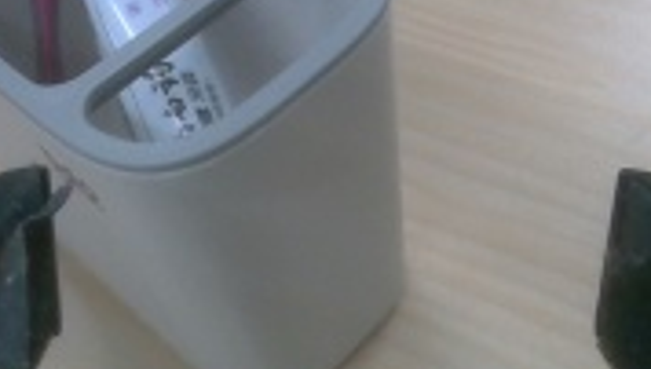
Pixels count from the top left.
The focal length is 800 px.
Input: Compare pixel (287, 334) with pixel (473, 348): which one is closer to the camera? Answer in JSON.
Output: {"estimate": "pixel (287, 334)"}
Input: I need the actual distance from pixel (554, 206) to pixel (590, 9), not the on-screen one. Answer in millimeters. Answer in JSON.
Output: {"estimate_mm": 100}
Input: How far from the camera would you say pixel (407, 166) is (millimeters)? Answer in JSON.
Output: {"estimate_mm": 281}
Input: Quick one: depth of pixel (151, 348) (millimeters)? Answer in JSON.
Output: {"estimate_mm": 247}
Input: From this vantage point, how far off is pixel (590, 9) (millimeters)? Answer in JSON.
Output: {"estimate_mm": 321}
